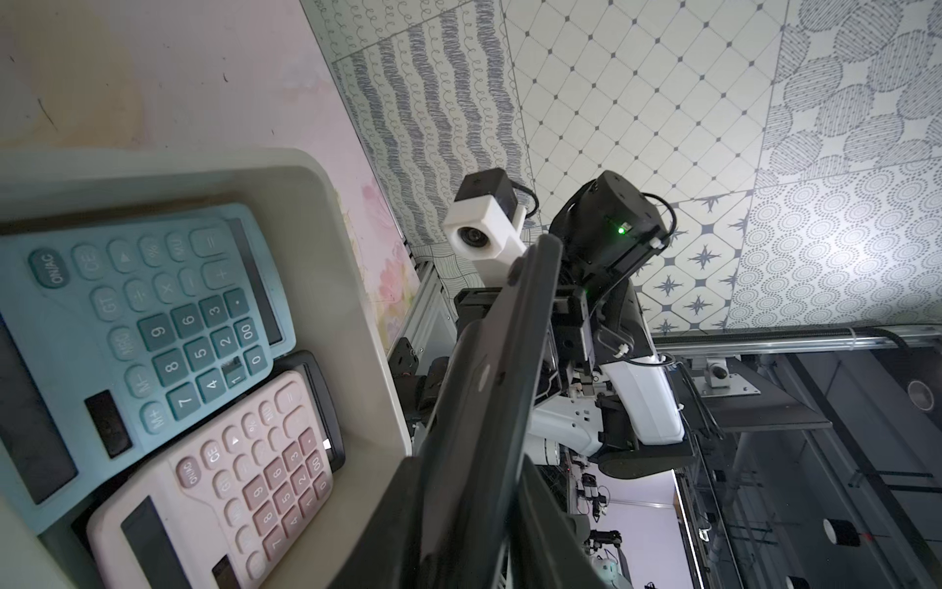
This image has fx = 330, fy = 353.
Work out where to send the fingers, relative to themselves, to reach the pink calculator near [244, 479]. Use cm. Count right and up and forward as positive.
[-15.5, -13.0, 8.8]
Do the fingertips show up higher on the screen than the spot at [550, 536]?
yes
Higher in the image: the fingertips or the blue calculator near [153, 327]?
the blue calculator near [153, 327]
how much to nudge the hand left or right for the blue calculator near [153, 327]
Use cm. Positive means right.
-18.2
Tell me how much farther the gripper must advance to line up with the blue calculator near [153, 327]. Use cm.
10.0
